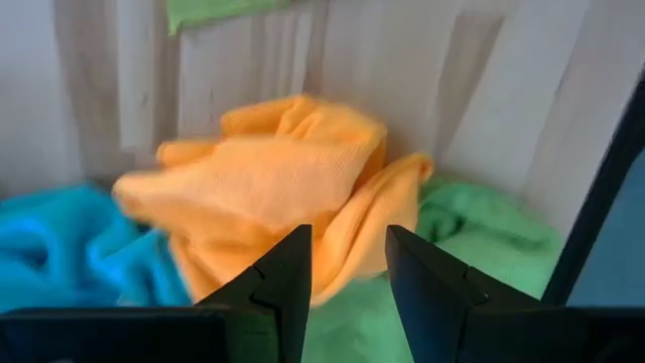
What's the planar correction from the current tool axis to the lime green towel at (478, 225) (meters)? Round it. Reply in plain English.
The alignment correction needed for the lime green towel at (478, 225) in the gripper frame is 0.10 metres right and 0.05 metres down.
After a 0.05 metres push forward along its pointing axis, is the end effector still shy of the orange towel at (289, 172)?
yes
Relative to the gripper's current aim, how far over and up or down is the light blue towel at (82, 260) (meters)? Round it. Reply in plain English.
To aim the arm at the light blue towel at (82, 260), jog it 0.20 metres left and 0.08 metres down.
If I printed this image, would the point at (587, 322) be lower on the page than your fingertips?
Yes.
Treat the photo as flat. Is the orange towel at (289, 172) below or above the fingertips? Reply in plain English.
In the photo, the orange towel at (289, 172) is above the fingertips.
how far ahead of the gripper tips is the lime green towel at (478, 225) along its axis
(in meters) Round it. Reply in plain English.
Ignoring sideways offset, the lime green towel at (478, 225) is ahead of the fingertips along the gripper's axis by 0.11 metres.
